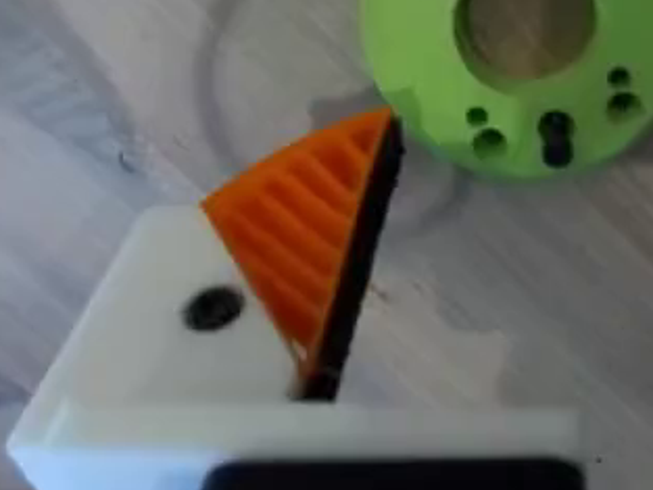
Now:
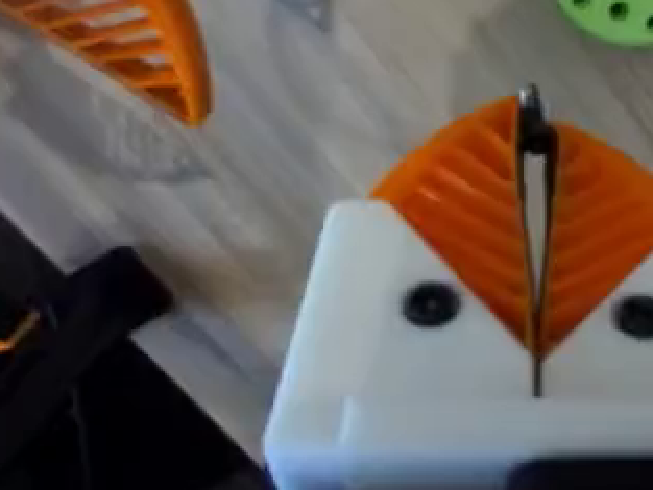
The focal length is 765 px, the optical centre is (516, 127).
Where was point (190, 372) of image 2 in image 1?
out of view
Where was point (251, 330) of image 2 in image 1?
out of view
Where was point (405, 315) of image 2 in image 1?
on the gripper
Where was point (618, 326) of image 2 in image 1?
on the gripper
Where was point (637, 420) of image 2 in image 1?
on the gripper
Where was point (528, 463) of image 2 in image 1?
on the gripper
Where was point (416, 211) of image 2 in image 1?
on the gripper
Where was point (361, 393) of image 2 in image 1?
on the gripper
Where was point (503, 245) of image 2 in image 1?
on the gripper
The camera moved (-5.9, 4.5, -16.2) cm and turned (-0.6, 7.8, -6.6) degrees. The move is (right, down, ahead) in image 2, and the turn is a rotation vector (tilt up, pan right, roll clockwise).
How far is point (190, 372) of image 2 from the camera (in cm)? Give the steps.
Match in image 1: out of view, so can't triangulate
Estimated depth ≈ 45.3 cm
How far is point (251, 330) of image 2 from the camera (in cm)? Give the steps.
Match in image 1: out of view, so can't triangulate
Estimated depth ≈ 44.4 cm
